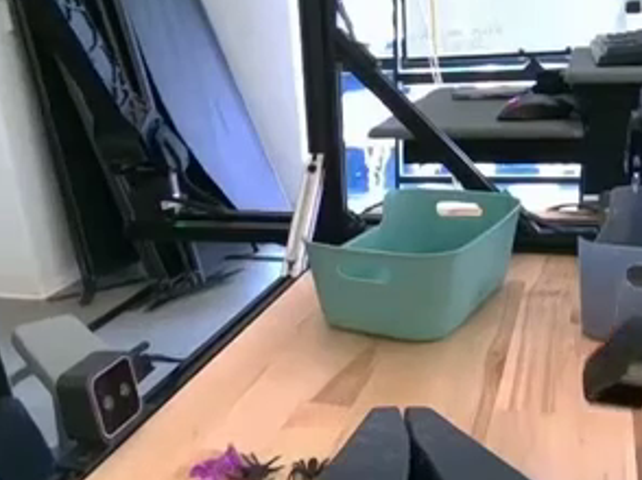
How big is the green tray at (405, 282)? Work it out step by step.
Real size ~ 16.9 cm
Opposite edges: (311, 265), (507, 265)
Size in the image = 507 - 311 = 196 px
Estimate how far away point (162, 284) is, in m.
2.903
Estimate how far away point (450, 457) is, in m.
0.085
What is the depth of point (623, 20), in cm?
283.8
